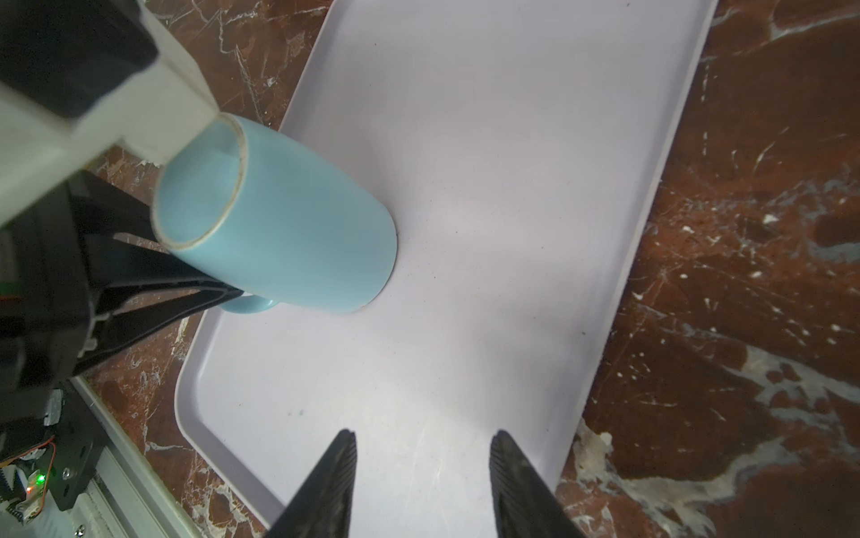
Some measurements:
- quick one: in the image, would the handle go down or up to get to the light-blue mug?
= up
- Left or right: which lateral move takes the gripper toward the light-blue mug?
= left
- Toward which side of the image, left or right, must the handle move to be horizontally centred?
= right
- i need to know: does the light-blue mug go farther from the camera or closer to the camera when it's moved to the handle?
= farther
